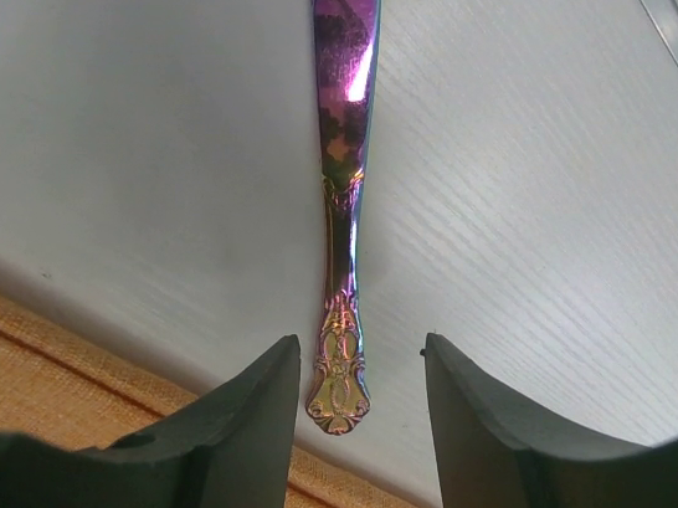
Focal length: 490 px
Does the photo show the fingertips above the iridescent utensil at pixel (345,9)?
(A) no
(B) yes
(A) no

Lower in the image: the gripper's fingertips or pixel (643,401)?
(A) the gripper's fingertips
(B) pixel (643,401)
(B) pixel (643,401)

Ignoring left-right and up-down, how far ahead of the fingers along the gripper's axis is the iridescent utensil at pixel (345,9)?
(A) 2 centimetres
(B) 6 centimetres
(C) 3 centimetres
(B) 6 centimetres

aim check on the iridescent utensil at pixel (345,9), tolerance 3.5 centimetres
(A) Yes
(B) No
(B) No

